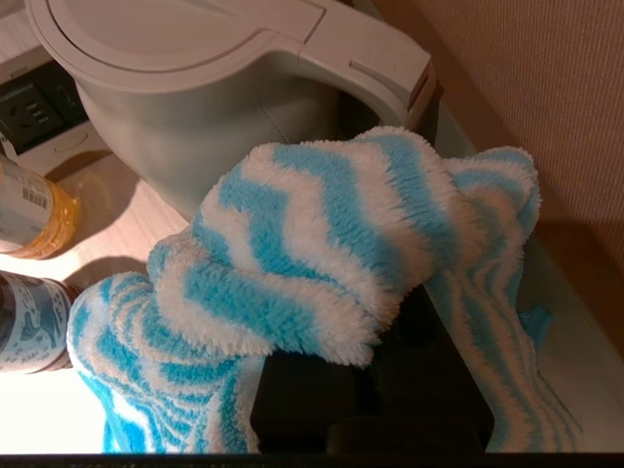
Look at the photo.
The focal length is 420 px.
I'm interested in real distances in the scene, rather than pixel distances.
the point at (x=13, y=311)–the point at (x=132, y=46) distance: 6.5 inches
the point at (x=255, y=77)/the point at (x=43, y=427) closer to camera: the point at (x=255, y=77)
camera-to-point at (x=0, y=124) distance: 14.1 inches
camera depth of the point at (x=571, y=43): 5.1 inches
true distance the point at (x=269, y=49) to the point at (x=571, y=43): 3.9 inches
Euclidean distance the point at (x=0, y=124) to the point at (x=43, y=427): 10.0 inches
